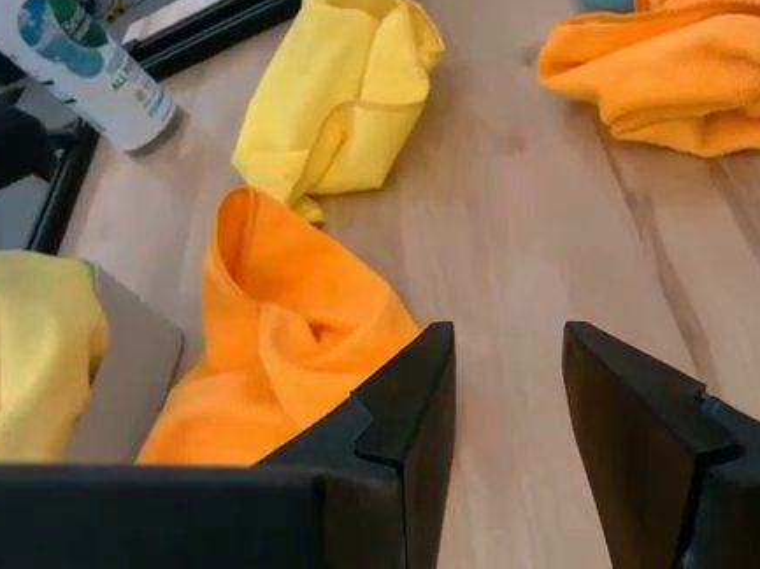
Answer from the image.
the orange microfiber towel at (706, 71) sideways distance from gripper (cm; count right as positive) = 11.6
fingertip-to-yellow towel at (20, 332) lateral offset (cm; count right as positive) = -27.3
fingertip line-up move for the cloth at (336, 106) (cm; positive means right and down) = [-9.9, -1.9]
